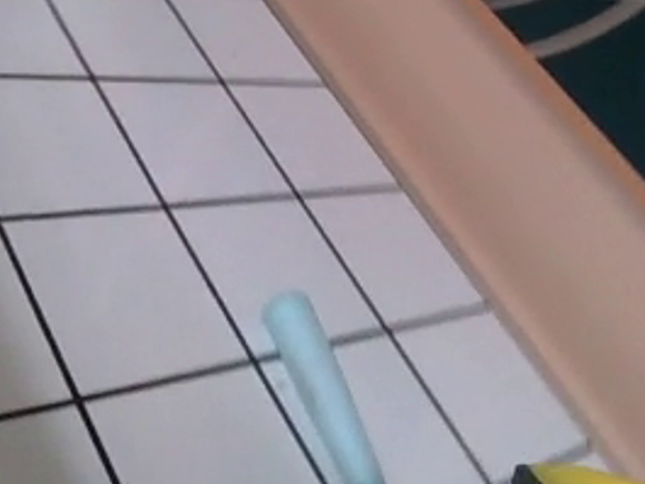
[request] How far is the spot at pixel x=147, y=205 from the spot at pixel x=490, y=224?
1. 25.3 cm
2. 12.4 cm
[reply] 1.
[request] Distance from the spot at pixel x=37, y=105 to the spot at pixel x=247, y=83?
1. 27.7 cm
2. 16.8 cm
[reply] 2.
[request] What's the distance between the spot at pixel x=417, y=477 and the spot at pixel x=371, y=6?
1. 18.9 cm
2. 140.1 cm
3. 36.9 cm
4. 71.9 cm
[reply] 3.
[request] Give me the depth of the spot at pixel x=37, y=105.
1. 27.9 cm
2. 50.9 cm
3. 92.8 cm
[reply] 2.
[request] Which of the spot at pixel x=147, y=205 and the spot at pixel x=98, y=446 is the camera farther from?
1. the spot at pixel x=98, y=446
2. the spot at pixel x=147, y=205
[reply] 2.
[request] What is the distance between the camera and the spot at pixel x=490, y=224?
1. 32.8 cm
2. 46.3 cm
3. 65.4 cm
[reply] 3.
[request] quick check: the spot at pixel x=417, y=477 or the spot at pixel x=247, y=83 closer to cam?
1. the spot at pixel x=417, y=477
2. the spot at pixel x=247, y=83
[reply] 1.
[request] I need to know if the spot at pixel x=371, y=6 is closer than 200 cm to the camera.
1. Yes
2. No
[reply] 1.
